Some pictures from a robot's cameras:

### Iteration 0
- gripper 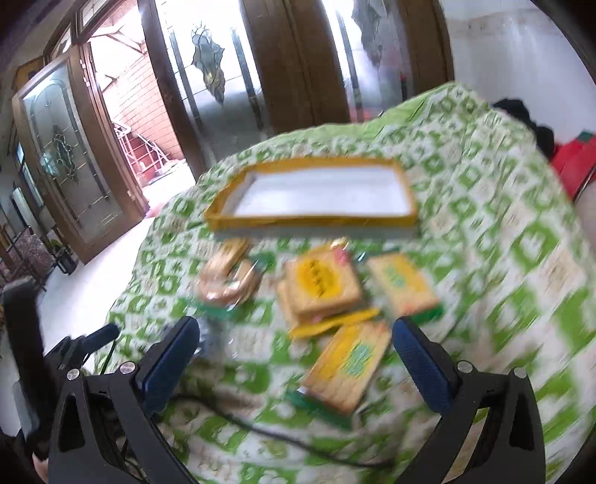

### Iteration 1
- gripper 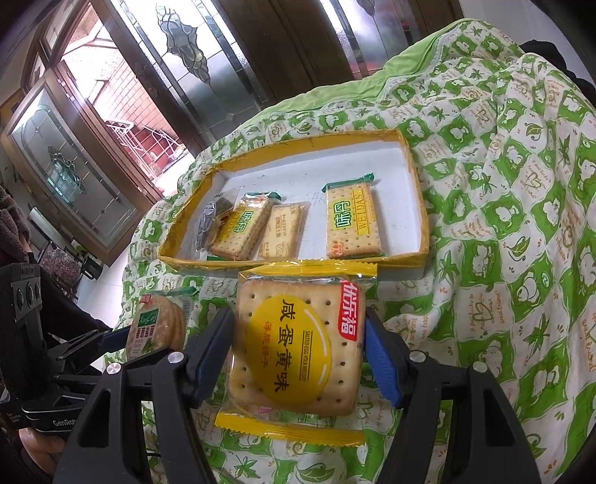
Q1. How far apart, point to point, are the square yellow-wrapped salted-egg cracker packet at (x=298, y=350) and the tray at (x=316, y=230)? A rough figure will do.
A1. 15 cm.

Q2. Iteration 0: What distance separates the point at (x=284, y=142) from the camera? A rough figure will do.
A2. 49 cm.

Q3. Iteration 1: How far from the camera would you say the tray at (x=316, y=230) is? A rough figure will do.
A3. 24 cm.

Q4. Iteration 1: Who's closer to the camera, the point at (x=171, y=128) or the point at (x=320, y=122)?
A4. The point at (x=320, y=122).

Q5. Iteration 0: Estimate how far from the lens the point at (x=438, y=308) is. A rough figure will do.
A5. 18 cm.

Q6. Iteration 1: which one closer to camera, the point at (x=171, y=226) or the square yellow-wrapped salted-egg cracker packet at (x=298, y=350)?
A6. The square yellow-wrapped salted-egg cracker packet at (x=298, y=350).

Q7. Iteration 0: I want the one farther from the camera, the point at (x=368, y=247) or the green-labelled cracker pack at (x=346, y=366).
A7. The point at (x=368, y=247).

